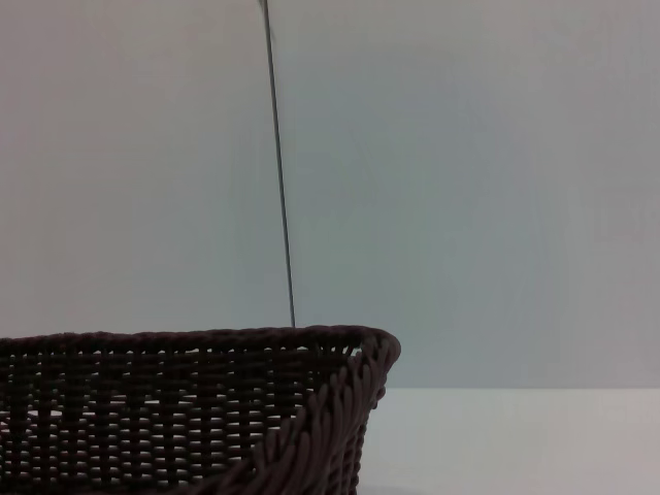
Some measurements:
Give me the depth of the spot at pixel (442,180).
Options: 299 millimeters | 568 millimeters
568 millimeters
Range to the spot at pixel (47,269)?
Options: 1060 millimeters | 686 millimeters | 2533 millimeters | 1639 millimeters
686 millimeters
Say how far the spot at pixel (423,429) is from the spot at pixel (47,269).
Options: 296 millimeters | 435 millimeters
435 millimeters
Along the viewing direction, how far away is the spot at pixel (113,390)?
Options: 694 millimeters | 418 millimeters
418 millimeters
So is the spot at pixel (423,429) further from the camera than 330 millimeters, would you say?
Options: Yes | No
Yes
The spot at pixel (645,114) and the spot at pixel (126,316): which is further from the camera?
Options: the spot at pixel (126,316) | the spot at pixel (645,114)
the spot at pixel (126,316)
